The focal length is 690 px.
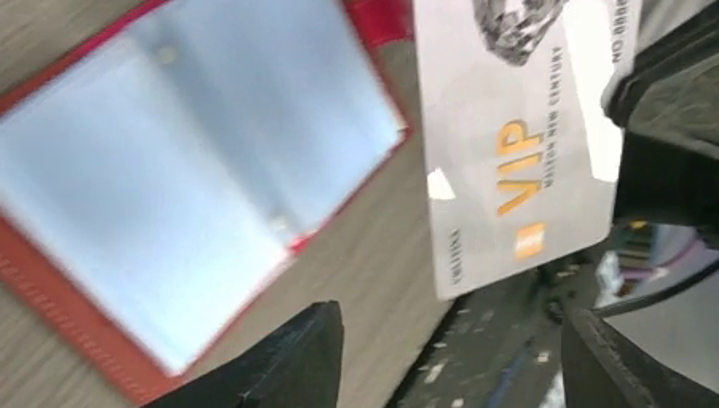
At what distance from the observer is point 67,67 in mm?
216

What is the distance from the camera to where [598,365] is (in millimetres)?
102

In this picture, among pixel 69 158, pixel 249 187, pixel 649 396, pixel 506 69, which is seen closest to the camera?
pixel 649 396

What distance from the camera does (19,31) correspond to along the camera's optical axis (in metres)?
0.211

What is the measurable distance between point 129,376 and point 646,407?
0.190 metres

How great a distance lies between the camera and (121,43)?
224 millimetres

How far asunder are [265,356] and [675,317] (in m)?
0.522

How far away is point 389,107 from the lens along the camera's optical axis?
0.299 meters

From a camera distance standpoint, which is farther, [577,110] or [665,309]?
[665,309]

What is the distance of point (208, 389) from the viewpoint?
9.6cm

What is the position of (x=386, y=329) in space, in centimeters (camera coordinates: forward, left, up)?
(31.8, -1.3, -5.8)

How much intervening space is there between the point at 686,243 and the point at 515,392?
0.243 meters

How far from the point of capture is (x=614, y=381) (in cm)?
9.2

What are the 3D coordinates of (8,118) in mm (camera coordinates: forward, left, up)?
(205, 95, 23)

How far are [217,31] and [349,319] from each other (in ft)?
0.430

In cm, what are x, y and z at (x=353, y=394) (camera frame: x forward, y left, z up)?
(30.8, 0.2, -8.5)

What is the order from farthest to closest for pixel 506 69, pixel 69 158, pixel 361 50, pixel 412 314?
pixel 412 314 > pixel 361 50 > pixel 69 158 > pixel 506 69

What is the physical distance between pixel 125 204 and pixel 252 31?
75mm

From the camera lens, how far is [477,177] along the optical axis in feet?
0.510

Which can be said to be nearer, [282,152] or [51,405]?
[51,405]

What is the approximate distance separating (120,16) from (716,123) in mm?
179

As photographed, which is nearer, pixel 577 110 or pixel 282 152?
pixel 577 110

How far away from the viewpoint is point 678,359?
556 millimetres
